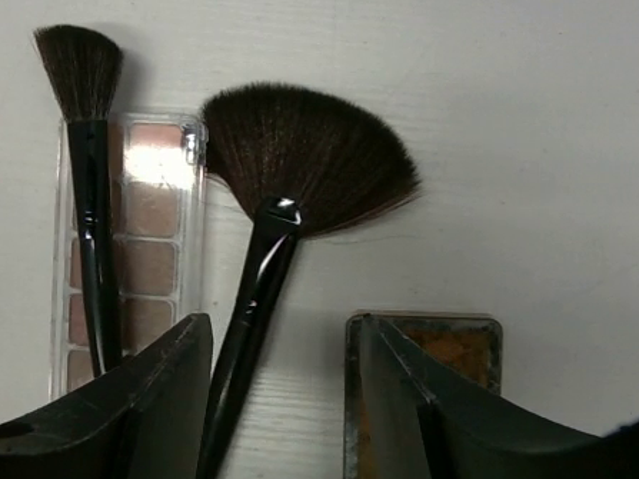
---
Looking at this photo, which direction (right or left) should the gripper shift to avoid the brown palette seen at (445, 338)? left
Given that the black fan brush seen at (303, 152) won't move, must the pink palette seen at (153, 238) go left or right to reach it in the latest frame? right
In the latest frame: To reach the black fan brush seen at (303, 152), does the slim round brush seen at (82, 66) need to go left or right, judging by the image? right
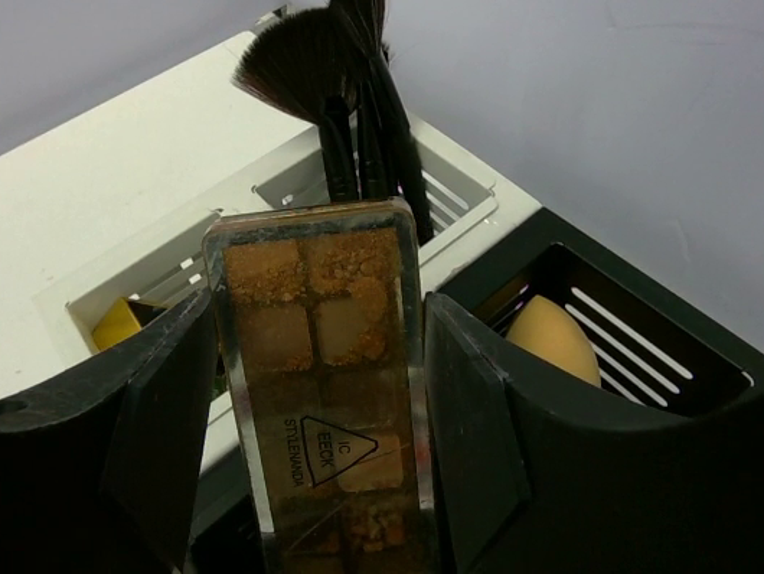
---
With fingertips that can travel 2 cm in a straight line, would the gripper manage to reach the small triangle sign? no
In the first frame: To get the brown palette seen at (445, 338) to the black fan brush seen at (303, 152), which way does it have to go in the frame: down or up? up
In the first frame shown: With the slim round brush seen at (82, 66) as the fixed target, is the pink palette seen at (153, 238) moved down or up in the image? up
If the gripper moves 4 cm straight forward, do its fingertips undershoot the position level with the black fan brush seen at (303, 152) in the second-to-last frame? yes
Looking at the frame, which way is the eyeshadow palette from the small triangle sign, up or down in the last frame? up
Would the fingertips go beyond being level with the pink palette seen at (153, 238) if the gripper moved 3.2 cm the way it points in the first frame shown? no
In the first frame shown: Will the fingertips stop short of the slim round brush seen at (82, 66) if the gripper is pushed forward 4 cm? yes
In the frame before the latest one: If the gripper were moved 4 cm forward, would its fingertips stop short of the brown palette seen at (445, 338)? no
